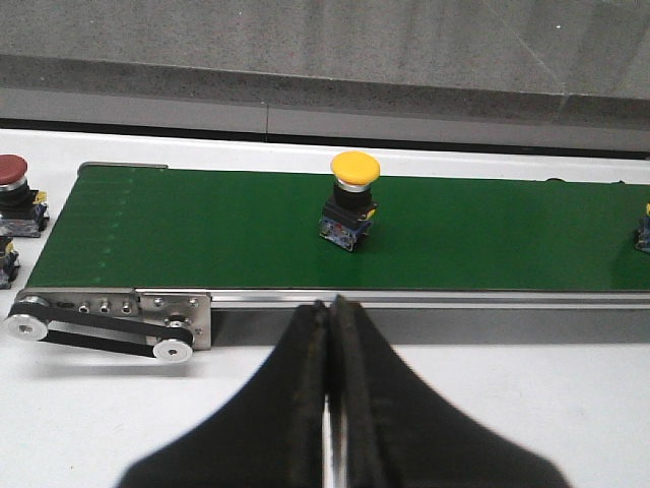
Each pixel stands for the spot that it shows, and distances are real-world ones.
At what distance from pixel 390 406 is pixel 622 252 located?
44.2 cm

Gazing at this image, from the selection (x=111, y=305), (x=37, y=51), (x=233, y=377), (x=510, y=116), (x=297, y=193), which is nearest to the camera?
(x=111, y=305)

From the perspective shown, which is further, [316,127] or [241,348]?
[316,127]

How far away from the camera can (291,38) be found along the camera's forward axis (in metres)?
0.67

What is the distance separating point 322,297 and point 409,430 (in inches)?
12.38

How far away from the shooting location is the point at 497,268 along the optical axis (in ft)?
1.36

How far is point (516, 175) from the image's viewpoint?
25.54 inches

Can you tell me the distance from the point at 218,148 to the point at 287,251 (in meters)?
0.27

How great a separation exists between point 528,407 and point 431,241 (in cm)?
15.2

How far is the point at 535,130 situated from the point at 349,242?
39.9cm

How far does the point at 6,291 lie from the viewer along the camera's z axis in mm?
431

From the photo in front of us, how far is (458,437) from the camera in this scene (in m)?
0.07

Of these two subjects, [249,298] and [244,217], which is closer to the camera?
[249,298]

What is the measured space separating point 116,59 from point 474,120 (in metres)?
0.44

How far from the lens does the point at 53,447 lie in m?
0.34

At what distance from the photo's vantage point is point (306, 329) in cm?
10.2

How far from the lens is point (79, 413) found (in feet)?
1.18

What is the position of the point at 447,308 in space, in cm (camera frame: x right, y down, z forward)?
(9.8, 7.0, 40.3)

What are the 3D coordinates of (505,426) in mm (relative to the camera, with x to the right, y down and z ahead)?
(138, 157, 386)

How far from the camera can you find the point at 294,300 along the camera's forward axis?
1.240 feet

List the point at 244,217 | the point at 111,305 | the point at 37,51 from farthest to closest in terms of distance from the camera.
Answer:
the point at 37,51
the point at 244,217
the point at 111,305

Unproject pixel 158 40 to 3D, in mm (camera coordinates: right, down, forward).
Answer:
(-204, -221, 614)

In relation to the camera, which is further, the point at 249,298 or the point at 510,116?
the point at 510,116
